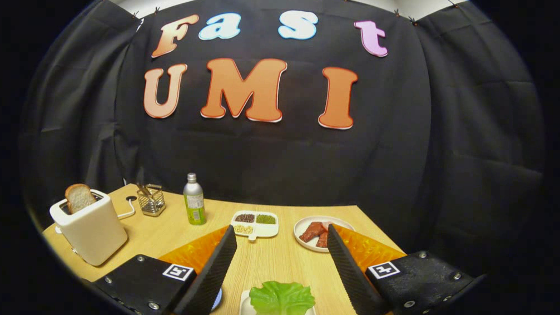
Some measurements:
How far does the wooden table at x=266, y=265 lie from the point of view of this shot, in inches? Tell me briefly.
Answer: Seen from the camera, the wooden table at x=266, y=265 lies at a depth of 15 in.
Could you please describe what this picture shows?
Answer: A two-fingered gripper reaches over a wooden table holding a toaster with bread, a bottle, a divided dish and other food, in front of a dark curtain with large letters on it.
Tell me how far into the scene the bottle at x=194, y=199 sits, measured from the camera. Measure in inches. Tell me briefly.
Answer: From the lens, the bottle at x=194, y=199 is about 20 in away.
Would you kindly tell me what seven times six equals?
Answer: Forty-two
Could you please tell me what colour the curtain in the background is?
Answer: Black
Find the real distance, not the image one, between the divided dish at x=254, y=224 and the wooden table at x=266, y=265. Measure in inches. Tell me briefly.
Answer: distance from the divided dish at x=254, y=224 to the wooden table at x=266, y=265 is roughly 7 in
